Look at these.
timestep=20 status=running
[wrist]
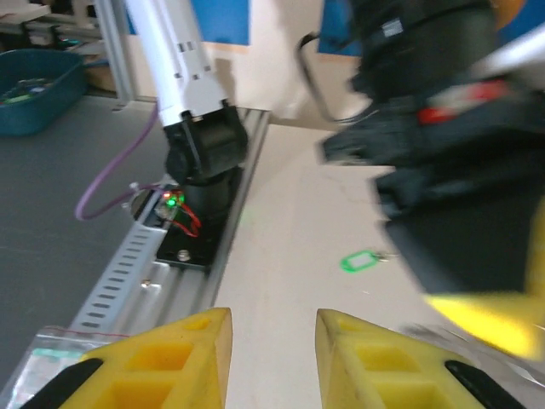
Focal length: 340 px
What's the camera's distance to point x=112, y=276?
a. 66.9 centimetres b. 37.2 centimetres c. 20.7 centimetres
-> b
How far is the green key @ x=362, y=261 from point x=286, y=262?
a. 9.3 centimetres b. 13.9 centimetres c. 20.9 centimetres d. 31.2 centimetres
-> a
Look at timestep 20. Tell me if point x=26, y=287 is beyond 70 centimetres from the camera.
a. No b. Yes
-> a
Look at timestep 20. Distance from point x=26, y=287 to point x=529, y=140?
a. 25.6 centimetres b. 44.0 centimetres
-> b
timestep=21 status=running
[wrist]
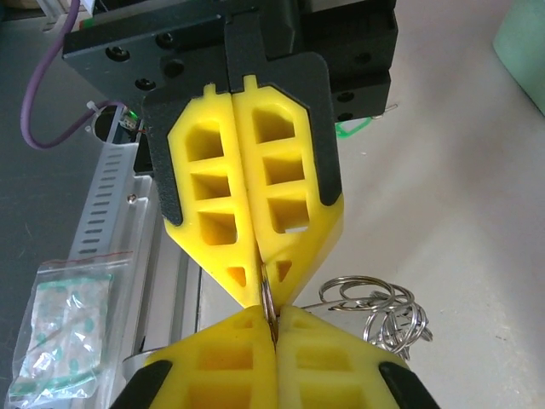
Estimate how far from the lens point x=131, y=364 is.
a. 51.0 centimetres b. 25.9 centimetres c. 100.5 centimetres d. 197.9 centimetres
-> b
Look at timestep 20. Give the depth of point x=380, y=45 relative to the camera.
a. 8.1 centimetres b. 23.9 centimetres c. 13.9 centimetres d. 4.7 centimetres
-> c
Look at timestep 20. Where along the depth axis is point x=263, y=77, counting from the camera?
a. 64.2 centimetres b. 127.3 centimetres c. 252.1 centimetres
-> a
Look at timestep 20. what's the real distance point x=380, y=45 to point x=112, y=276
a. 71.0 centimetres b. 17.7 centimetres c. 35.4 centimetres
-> c
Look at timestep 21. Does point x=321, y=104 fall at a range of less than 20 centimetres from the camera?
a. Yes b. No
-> a
